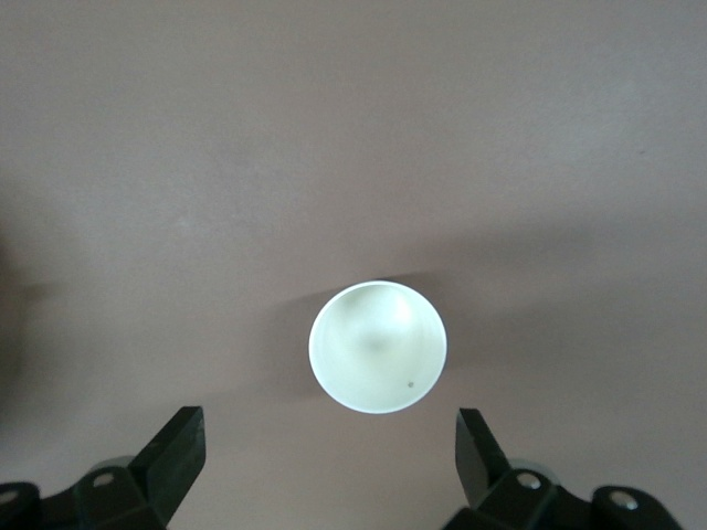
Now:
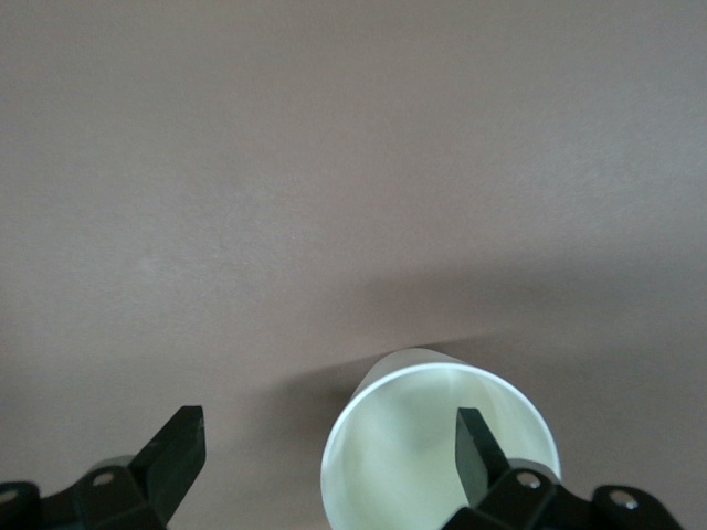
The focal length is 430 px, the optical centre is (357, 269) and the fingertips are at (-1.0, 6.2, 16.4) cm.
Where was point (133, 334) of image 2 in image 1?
[175, 271]
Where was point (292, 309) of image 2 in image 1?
[288, 253]
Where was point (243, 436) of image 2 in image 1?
[254, 341]
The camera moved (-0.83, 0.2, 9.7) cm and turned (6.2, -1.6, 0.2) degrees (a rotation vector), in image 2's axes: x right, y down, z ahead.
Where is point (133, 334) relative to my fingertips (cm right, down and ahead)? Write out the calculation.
In image 1: (175, 271)
Lens distortion: small
Corrected for the turn = (175, 271) rotated by (-6.2, 1.6, -0.2) degrees = (188, 318)
Shift in x = 188 − 133 = 55 px
Pixels from centre = 188 − 357 = -169 px
Depth = (focal length × move right − pixels from centre × move ahead) ÷ shift = (430 × (-0.83) − (-169) × 9.7) ÷ 55 = (-356.9 − (-1639.3)) ÷ 55 = 1282.4 ÷ 55 = 23.3 cm
Right of the camera ≈ -12.3 cm
Down from the camera ≈ 3.5 cm
Offset = (right, down, depth) − fingertips = (-12.3, 3.5, 23.3) − (-1.0, 6.2, 16.4) = (-11.3, -2.7, 6.9) cm
Between the fingers? no
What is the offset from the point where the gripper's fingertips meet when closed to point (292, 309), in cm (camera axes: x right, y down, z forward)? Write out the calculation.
In image 1: (288, 253)
Lens distortion: small
Corrected for the turn = (288, 253) rotated by (-6.2, 1.6, -0.2) degrees = (300, 300)
Shift in y = 300 − 309 = -9 px, too small to triangulate
Depth by eye ≈ 22.3 cm
Right of the camera = (x − centre x) × depth ÷ focal length = (292 − 357) × 22.3 ÷ 430 = -3.4 cm
Down from the camera = (y − centre y) × depth ÷ focal length = (309 − 269) × 22.3 ÷ 430 = 2.1 cm
Offset = (right, down, depth) − fingertips = (-3.4, 2.1, 22.3) − (-1.0, 6.2, 16.4) = (-2.4, -4.1, 5.9) cm
Between the fingers? no
